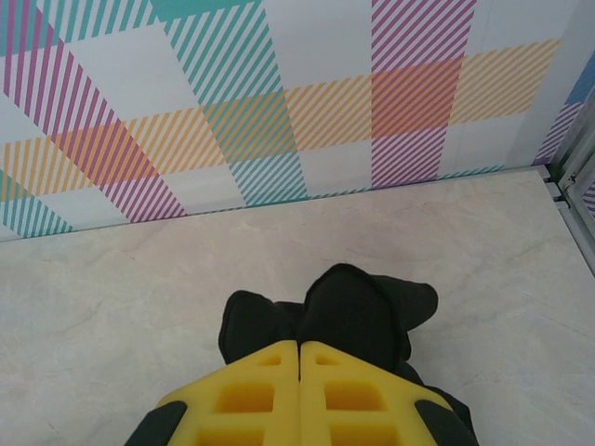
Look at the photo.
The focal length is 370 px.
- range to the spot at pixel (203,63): 33.4 centimeters.
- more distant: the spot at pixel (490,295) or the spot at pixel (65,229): The spot at pixel (65,229).
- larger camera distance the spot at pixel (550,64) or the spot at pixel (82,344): The spot at pixel (82,344).
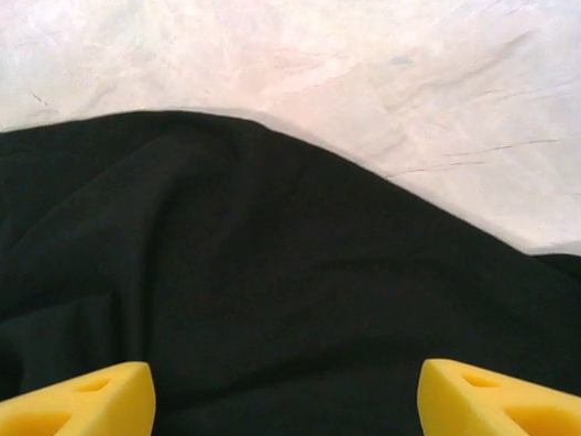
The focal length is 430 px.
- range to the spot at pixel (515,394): 7.3 centimeters.
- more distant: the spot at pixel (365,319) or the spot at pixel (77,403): The spot at pixel (365,319).
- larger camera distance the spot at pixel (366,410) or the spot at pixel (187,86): The spot at pixel (187,86).
